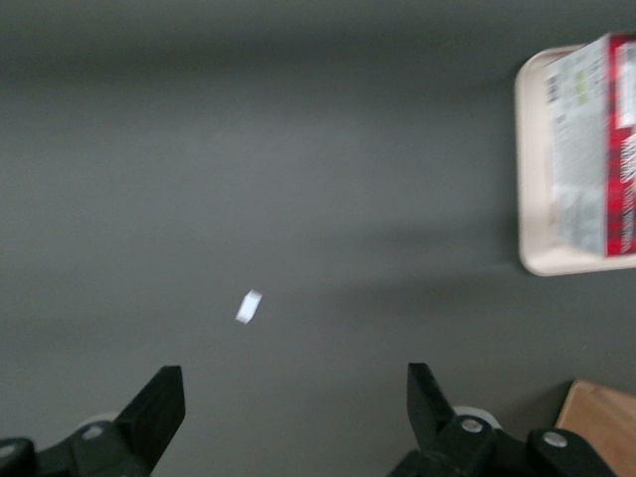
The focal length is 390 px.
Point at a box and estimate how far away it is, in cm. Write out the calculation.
Pixel: (590, 86)
Endpoints: (591, 44), (591, 251)
Span in the image = 251 − 44 = 207 px
True span ≈ 21.1 cm
Depth = focal length × true span ÷ span in the image = 390 × 21.1 ÷ 207 = 39.8 cm
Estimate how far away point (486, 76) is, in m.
0.45
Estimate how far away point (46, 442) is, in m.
0.57
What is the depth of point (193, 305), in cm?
51.8
